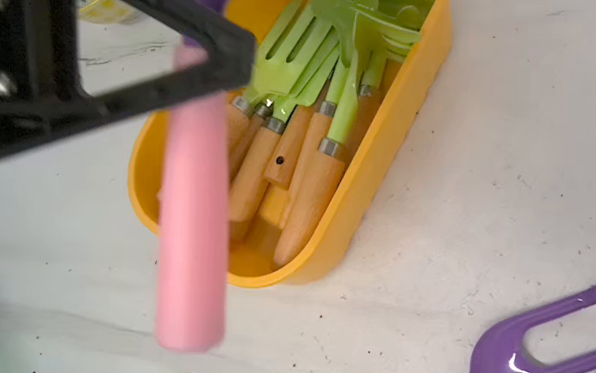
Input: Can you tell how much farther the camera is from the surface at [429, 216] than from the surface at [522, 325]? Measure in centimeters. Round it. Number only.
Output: 5
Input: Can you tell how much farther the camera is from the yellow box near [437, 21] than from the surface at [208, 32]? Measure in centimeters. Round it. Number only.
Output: 14
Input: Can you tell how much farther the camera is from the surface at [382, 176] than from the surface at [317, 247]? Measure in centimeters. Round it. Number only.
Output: 5
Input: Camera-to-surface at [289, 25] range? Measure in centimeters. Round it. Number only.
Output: 39
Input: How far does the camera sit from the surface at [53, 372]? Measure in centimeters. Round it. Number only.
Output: 43
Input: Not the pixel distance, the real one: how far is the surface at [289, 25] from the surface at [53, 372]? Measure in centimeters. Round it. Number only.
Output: 32
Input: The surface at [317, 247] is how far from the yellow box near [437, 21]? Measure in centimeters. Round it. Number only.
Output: 14
